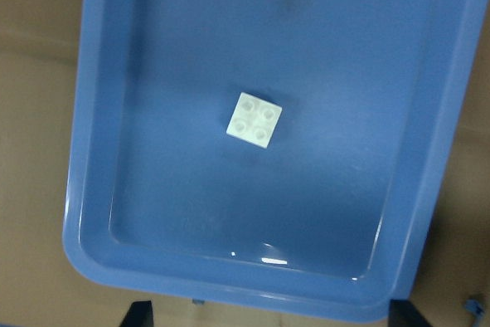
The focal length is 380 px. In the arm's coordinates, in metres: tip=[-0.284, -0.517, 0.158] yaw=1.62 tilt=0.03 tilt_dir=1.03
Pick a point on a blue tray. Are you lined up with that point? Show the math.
Blue tray: pixel (309, 225)
Going straight down, the gripper lands at: (254, 211)
Gap right in the image: about 0.045 m
Gap up in the image: about -0.013 m
Image right, in the arm's axes = (cos(yaw), sin(yaw)) = (cos(1.62), sin(1.62)) = (-0.049, 0.999)
Image up, in the arm's axes = (-sin(yaw), cos(yaw)) = (-0.999, -0.049)
Move = gap right * image right + gap up * image up = 0.045 * (-0.049, 0.999) + (-0.013) * (-0.999, -0.049) = (0.011, 0.046) m
Target = tip + move = (-0.284, -0.517) + (0.011, 0.046) = (-0.273, -0.471) m
Length of the move = sqrt(0.011^2 + 0.046^2) = 0.047 m
Lined up (within 0.02 m)? 0.047 >= 0.02, so no
